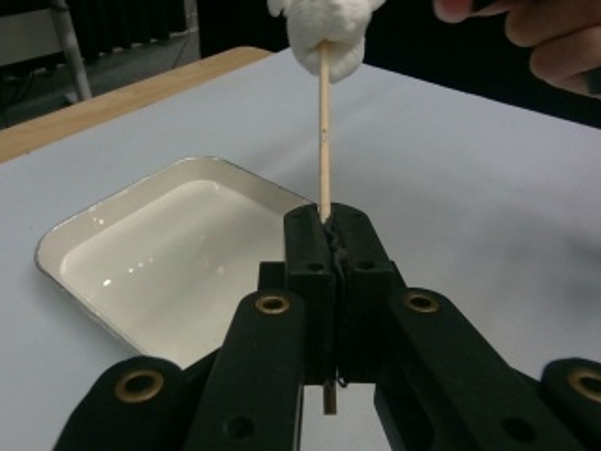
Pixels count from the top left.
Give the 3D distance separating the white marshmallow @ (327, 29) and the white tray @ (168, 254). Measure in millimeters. 174
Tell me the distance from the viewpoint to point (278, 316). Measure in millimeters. 70
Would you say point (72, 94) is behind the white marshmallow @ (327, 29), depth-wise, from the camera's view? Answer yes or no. Yes.
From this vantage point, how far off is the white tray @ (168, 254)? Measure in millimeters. 261
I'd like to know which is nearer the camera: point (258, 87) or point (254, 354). point (254, 354)
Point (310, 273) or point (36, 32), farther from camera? point (36, 32)
